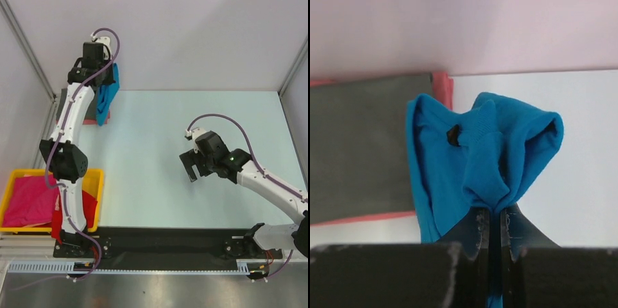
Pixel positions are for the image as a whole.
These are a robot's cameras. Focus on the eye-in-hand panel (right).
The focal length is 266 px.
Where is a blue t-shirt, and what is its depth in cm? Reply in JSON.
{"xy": [483, 157], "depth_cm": 11.6}
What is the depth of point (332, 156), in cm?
36.6
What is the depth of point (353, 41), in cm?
32.1
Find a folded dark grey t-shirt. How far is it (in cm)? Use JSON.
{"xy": [347, 147], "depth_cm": 36.8}
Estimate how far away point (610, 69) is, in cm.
44.7
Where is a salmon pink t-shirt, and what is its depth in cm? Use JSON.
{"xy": [442, 85], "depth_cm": 39.7}
